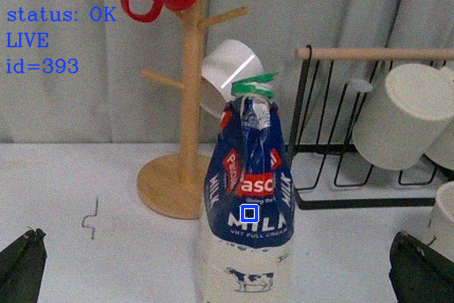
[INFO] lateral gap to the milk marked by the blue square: Right 4.4 centimeters
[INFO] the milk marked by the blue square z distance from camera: 28.4 centimeters
